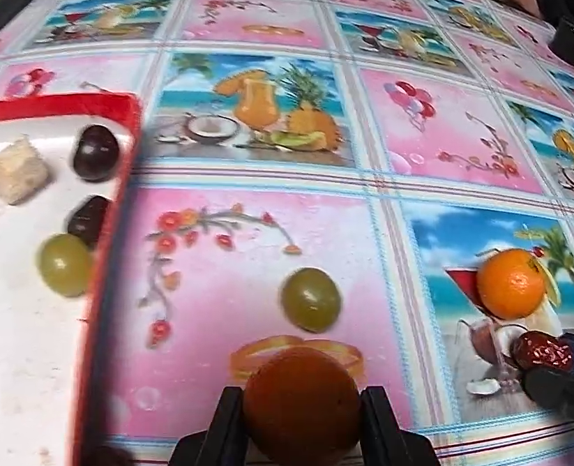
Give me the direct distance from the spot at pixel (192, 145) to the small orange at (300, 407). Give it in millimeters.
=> Roughly 181 millimeters.
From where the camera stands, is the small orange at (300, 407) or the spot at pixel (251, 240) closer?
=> The small orange at (300, 407), by the look of it.
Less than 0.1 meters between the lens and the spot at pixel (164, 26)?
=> no
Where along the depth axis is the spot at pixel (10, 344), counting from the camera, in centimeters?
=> 14.7 centimeters, roughly.
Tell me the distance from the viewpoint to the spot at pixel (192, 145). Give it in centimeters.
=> Depth: 24.3 centimeters.
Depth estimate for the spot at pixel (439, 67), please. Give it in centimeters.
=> The camera is 36.8 centimeters from the spot at pixel (439, 67).
